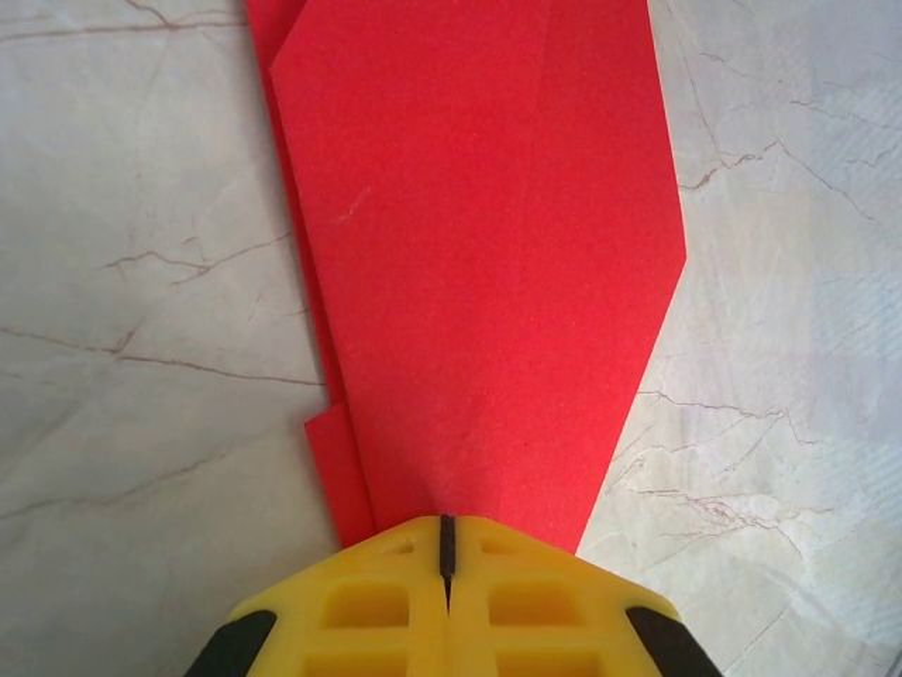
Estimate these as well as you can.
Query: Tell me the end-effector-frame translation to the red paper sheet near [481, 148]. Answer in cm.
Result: 0.6 cm right, 6.1 cm up, 2.9 cm forward
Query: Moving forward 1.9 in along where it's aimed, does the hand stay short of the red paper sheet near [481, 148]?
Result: nope
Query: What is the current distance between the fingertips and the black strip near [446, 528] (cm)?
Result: about 1.1 cm
